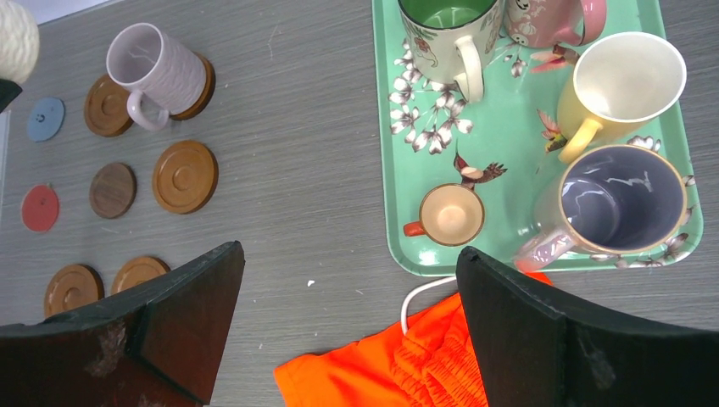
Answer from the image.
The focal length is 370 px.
Work out how far pixel column 314, row 255 is from the camera's viewpoint. Answer: Depth: 47.0 cm.
Where along the depth axis is pixel column 324, row 120, counting from the camera? Answer: 49.4 cm.
How far do you reckon pixel column 397, row 379 is from pixel column 642, row 210? Answer: Roughly 27.7 cm in a straight line.
Pick the nearer of pixel column 670, row 110 and pixel column 642, row 210. Answer: It's pixel column 642, row 210.
dist pixel column 670, row 110 to pixel column 281, row 307? Answer: Around 48.8 cm.
